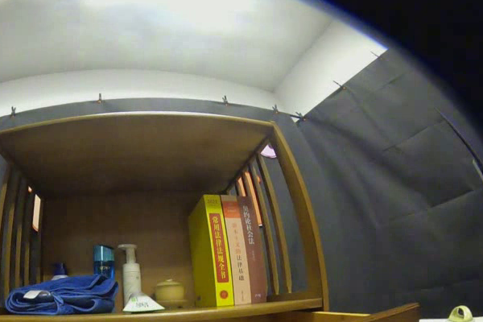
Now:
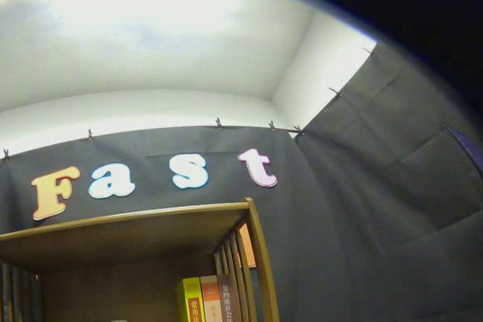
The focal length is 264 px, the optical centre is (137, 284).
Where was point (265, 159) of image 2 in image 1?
hidden
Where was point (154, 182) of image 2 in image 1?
hidden
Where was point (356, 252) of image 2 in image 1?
[353, 225]
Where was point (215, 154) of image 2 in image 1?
hidden
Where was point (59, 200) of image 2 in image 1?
hidden
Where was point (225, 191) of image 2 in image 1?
hidden
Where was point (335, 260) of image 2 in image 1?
[333, 231]
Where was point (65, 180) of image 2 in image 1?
hidden
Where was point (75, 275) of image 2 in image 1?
[81, 203]
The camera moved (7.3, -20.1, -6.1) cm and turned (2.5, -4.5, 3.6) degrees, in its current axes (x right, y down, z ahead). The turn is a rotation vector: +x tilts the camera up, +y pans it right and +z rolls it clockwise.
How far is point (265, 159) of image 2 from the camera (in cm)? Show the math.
In image 1: hidden, so can't triangulate
Estimated depth: about 124.0 cm
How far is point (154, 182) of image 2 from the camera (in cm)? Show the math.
In image 1: hidden, so can't triangulate
Estimated depth: about 122.3 cm
